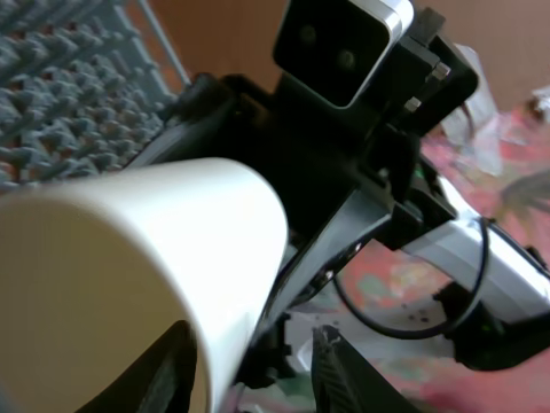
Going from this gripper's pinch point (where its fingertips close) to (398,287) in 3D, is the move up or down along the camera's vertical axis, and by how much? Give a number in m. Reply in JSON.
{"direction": "down", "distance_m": 0.194}

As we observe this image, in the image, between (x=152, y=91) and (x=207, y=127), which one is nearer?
(x=207, y=127)

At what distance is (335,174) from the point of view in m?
0.170

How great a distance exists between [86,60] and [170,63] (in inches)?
5.19

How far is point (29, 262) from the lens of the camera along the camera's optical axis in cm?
9.9

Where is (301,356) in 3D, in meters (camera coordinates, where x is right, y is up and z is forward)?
(0.033, -0.187, 0.465)

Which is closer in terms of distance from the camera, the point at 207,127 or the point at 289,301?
the point at 289,301

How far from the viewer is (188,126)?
0.509 ft

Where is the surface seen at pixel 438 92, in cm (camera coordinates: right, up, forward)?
(9.8, 6.9, 23.0)

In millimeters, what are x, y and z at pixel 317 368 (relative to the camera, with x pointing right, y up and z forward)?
(10, -38, 88)

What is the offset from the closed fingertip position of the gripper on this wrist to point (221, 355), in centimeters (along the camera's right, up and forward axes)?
(-0.6, 0.0, -1.1)

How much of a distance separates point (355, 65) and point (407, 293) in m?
1.025

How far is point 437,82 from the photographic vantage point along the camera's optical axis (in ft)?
0.722

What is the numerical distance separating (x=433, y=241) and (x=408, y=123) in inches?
4.69

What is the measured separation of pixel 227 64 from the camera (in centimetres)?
86.9

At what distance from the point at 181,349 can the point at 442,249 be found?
300 mm

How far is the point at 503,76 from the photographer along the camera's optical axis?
80.2 cm

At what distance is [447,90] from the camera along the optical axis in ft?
0.755

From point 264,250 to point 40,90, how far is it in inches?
17.41

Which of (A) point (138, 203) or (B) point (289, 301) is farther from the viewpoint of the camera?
(B) point (289, 301)

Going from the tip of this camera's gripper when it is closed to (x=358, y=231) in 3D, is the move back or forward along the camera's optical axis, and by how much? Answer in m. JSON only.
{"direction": "forward", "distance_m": 0.057}

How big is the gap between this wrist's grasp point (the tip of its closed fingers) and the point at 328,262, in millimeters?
54

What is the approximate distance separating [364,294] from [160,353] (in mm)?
1084

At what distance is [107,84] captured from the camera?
0.538 metres

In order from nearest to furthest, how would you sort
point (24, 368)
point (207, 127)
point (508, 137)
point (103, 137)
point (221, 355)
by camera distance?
point (221, 355), point (24, 368), point (207, 127), point (103, 137), point (508, 137)

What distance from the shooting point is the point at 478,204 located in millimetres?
956

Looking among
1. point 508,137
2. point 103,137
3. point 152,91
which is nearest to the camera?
point 103,137
